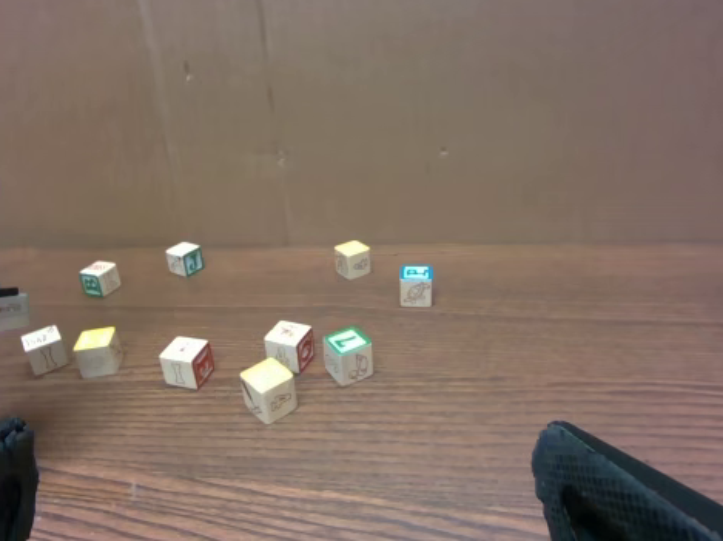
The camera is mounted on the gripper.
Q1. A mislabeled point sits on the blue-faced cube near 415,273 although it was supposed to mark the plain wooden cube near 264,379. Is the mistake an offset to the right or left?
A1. right

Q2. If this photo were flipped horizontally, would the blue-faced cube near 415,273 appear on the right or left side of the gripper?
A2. left

